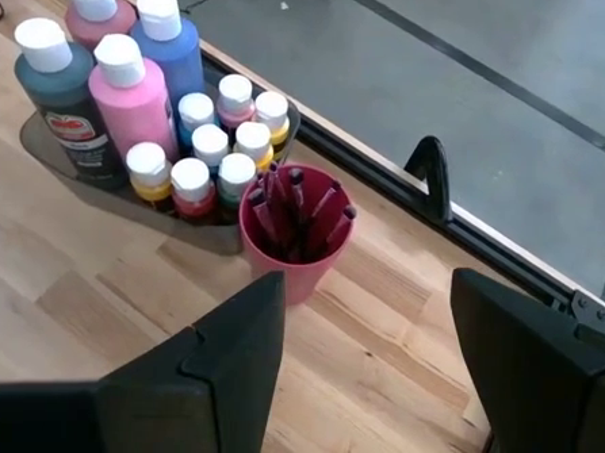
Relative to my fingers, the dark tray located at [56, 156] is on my left.
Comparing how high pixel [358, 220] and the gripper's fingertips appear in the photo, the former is higher.
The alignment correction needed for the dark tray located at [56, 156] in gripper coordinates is 235 mm to the left and 27 mm down.
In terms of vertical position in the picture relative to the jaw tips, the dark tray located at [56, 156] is further up.
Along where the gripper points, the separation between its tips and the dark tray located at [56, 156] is 245 mm.
